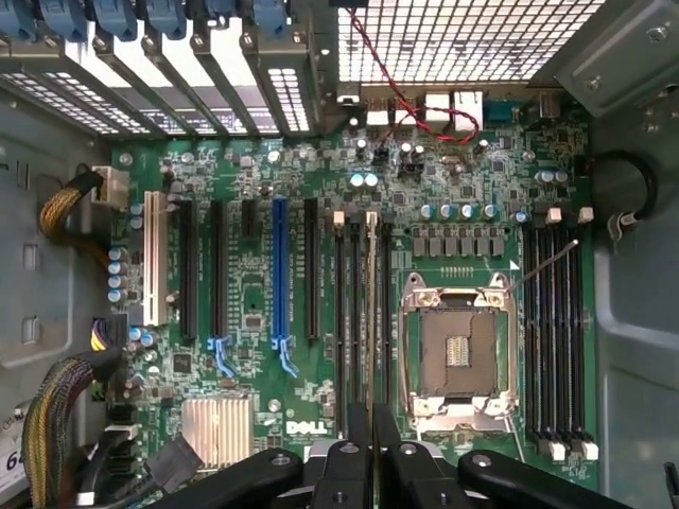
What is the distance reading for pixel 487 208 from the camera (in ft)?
0.888

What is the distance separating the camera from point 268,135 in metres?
0.278

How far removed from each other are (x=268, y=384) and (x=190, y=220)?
12.0 cm

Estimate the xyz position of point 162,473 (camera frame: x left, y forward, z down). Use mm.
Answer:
(93, 218, 113)

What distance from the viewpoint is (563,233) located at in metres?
0.274

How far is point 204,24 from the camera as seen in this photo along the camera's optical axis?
0.559 ft

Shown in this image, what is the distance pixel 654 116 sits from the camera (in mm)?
217

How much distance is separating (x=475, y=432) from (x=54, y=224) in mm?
275

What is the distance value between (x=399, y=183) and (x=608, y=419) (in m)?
0.203

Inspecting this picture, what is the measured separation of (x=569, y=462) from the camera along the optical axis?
27.3cm

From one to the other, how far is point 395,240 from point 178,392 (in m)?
0.177

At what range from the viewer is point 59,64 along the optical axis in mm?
179

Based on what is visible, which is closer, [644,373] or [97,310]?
[644,373]

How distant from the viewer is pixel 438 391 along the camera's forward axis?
27.3 cm

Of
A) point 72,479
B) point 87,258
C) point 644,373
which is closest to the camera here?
point 72,479

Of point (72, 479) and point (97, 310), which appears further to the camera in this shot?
point (97, 310)

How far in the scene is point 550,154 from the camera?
280mm

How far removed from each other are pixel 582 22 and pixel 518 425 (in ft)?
0.767

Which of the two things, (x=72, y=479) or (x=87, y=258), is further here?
(x=87, y=258)

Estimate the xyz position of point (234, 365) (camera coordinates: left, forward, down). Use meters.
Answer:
(0.069, 0.277, 0.071)

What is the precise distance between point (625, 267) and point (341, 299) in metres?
0.177

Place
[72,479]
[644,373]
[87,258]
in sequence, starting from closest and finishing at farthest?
[72,479]
[644,373]
[87,258]

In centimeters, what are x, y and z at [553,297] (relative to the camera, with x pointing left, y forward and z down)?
(-14.2, 27.5, 2.5)
